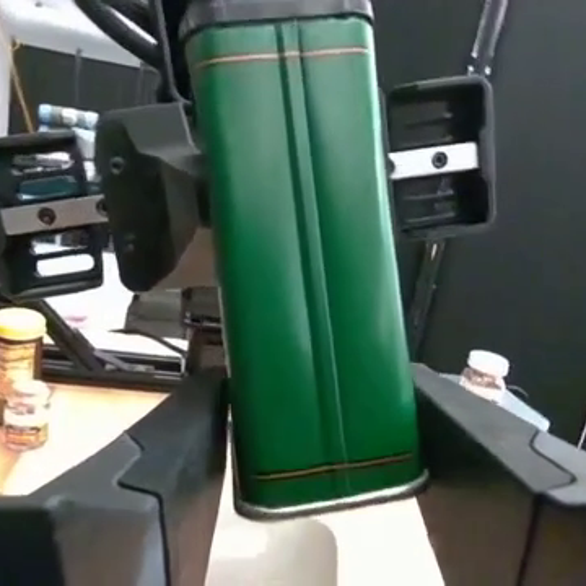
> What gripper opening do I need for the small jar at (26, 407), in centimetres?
4.0cm
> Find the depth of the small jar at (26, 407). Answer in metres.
0.475m
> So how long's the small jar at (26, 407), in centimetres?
6.4cm
